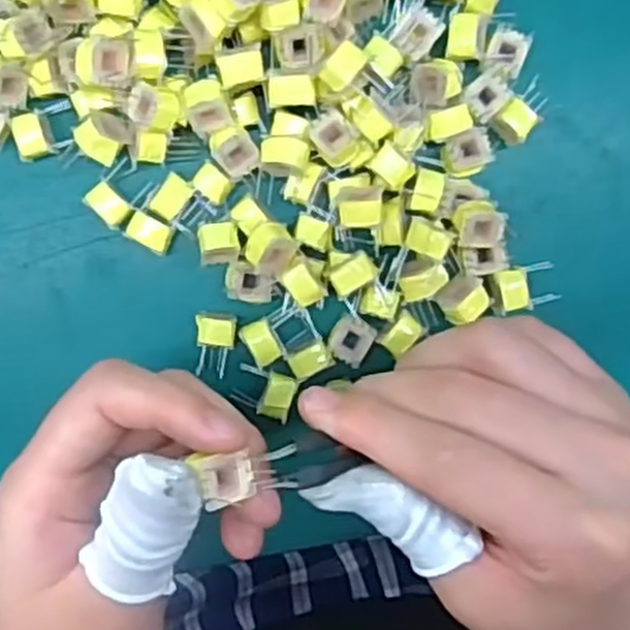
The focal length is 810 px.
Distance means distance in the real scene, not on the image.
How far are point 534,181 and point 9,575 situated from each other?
0.22 metres

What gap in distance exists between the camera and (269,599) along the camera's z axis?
15.79 inches

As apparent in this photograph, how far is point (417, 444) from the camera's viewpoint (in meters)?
0.22

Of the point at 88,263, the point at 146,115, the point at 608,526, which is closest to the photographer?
the point at 608,526

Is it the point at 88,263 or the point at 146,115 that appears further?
the point at 88,263

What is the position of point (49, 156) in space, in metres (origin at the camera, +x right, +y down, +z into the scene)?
(-0.098, -0.058, 0.294)

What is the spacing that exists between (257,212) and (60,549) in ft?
0.43

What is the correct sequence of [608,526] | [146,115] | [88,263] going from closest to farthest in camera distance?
[608,526]
[146,115]
[88,263]

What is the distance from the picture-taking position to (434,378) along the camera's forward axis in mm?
233

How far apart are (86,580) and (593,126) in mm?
238

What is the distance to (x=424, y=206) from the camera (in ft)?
0.97

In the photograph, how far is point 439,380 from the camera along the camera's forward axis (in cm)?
23.2

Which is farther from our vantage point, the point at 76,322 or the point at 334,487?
the point at 76,322

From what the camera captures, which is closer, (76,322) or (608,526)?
(608,526)

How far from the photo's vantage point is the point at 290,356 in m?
0.30

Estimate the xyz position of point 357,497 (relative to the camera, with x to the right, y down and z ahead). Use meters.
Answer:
(0.012, 0.050, 0.227)

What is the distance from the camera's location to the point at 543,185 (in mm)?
308

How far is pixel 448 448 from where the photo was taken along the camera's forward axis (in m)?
0.21

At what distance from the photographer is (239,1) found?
0.26m

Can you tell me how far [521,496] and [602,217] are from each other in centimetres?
14.3

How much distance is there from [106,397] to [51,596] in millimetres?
58

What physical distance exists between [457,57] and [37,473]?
0.20 meters

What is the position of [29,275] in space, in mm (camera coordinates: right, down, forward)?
(-107, -15, 301)
